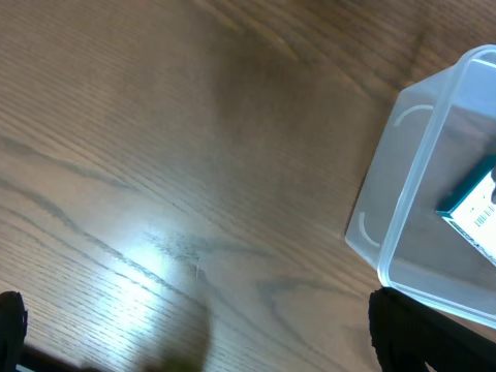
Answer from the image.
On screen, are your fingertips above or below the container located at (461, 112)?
below
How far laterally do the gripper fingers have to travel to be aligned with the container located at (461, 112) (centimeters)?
right by 25 centimeters
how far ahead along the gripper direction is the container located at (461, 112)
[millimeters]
around 251 millimeters
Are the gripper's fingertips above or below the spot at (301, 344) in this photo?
above
